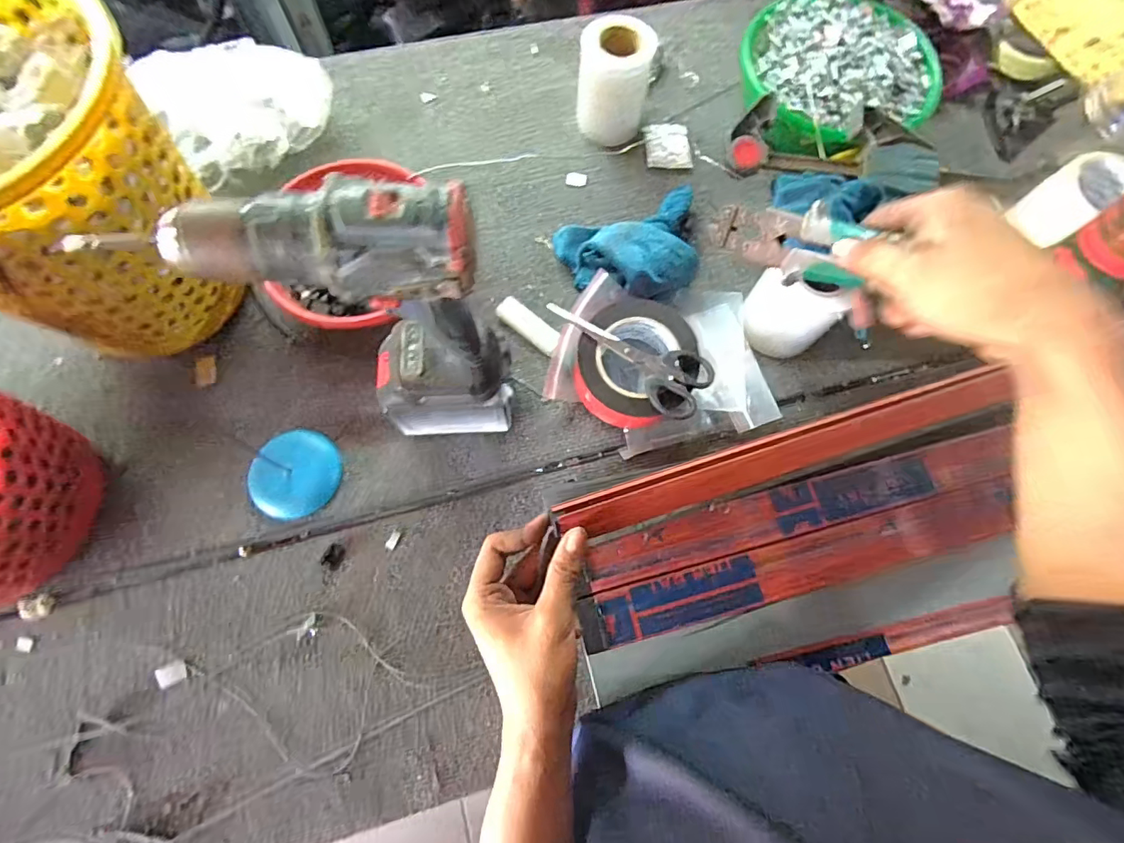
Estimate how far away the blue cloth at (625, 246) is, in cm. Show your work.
Edge pixels: (551, 246), (695, 246)
Physical size ≈ 16.0 cm
Apparent size = 695 − 551 = 144 px
Focal length ≈ 500 px
Distance from the camera = focal length × physical size / apparent size = 500 × 16.0 / 144 = 55.6 cm
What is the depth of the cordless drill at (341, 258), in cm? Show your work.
Edge pixels: (57, 246), (475, 246)
Physical size ≈ 30.6 cm
Apparent size = 475 − 57 = 418 px
Distance from the camera = focal length × physical size / apparent size = 500 × 30.6 / 418 = 36.6 cm
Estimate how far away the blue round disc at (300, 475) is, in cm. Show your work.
Edge pixels: (246, 475), (343, 475)
Physical size ≈ 9.5 cm
Apparent size = 343 − 246 = 97 px
Distance from the camera = focal length × physical size / apparent size = 500 × 9.5 / 97 = 49.0 cm
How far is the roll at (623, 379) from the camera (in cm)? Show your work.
Edge pixels: (630, 296), (630, 429)
Physical size ≈ 13.7 cm
Apparent size = 429 − 296 = 133 px
Distance from the camera = focal length × physical size / apparent size = 500 × 13.7 / 133 = 51.5 cm
